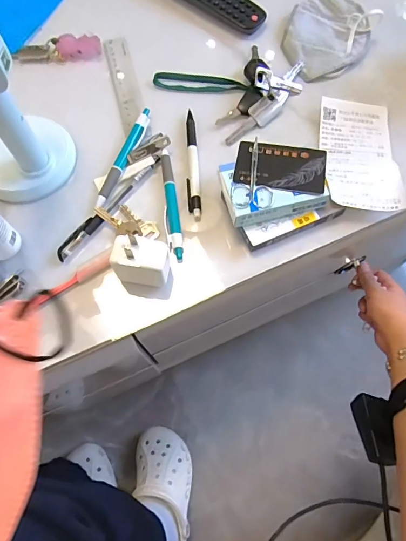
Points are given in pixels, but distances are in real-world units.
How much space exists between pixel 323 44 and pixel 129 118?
0.823 ft

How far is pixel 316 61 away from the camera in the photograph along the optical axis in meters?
0.45

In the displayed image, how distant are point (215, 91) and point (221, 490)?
729 mm

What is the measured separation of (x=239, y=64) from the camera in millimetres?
457

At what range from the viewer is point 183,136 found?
16.09 inches

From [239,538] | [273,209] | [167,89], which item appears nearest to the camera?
[273,209]

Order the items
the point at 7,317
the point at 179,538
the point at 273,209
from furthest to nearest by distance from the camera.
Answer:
1. the point at 179,538
2. the point at 273,209
3. the point at 7,317

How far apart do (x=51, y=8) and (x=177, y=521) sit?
0.81 m

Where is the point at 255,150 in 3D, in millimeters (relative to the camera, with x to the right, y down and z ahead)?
(51, -116, 366)

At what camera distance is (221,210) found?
1.261ft

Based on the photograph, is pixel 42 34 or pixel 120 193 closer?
pixel 120 193

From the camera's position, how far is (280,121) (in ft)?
1.39

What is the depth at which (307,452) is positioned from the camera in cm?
77.3

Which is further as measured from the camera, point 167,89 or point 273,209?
point 167,89

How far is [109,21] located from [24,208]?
27.7 cm

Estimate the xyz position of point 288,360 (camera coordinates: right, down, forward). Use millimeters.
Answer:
(192, 203, 846)

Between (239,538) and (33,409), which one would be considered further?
(239,538)

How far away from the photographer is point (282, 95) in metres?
0.43

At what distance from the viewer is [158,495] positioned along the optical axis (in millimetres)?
664

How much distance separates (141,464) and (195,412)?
147mm

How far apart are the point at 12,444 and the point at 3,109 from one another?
0.26 meters

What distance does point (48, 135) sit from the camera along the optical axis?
395mm

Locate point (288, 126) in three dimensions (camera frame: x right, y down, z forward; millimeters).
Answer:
(95, -161, 422)
